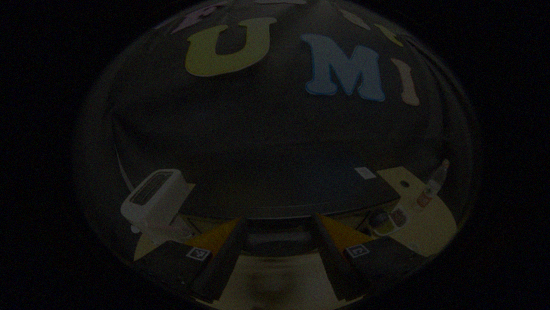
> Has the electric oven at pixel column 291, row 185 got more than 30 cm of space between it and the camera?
no
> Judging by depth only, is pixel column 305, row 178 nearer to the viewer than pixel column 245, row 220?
no
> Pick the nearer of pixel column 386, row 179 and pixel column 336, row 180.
Comparing pixel column 386, row 179 with pixel column 336, row 180, the nearer to the camera is pixel column 336, row 180.
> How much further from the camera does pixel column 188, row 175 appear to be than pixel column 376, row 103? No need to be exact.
Seen from the camera, pixel column 188, row 175 lies further off than pixel column 376, row 103 by about 11 cm.
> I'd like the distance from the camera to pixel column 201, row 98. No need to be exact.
Pixel column 201, row 98 lies at roughly 36 cm from the camera.
